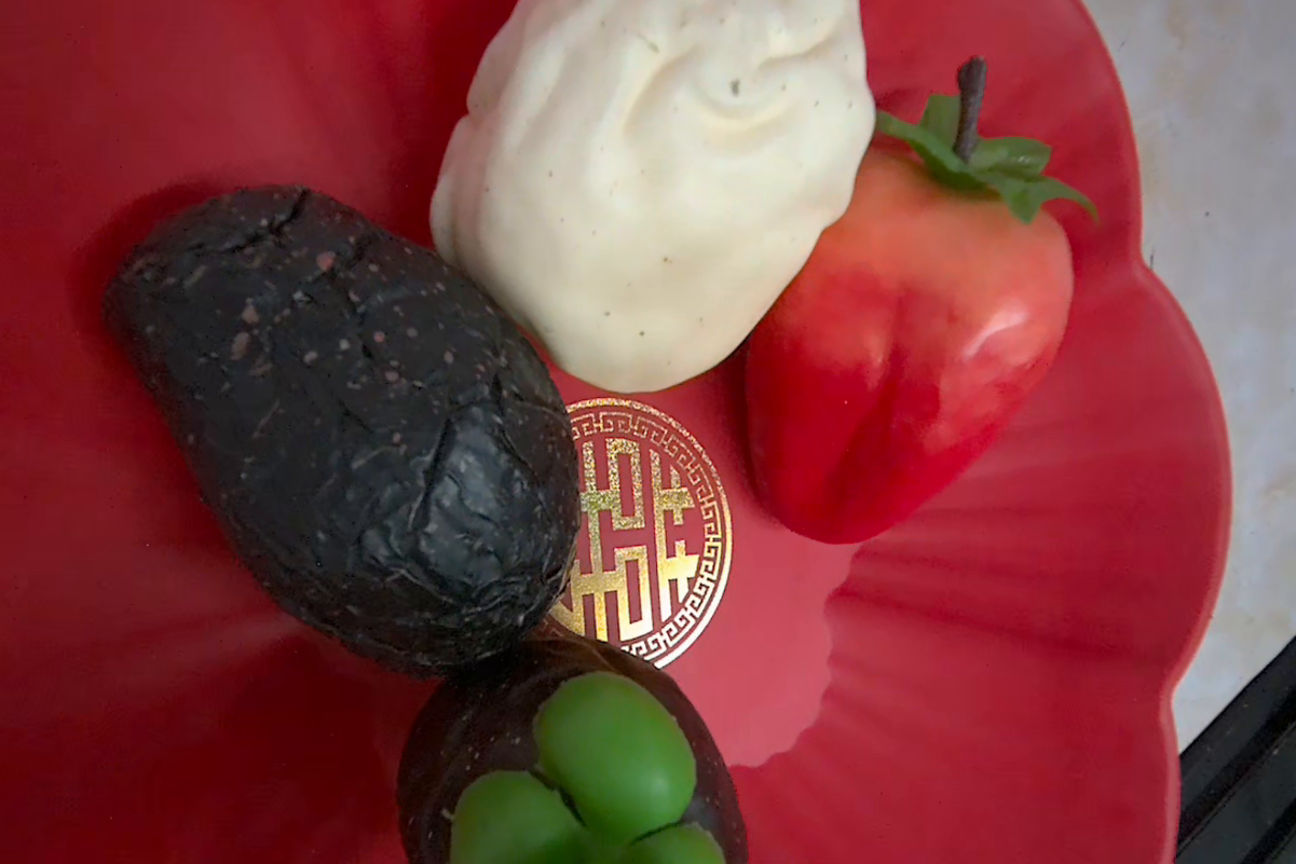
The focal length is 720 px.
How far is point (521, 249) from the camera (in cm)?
10.9
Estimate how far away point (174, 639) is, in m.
0.125
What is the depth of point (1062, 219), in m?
0.155
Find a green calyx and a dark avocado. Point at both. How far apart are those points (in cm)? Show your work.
Green calyx: pixel (570, 836), depth ≈ 9.7 cm
Dark avocado: pixel (360, 405), depth ≈ 9.7 cm
Difference in the image plane ≈ 6.1 cm
Depth difference = 9.7 - 9.7 = 0.0 cm
Distance = √(difference in the image plane² + depth difference²) = √(6.1² + 0.0²) = 6.1 cm
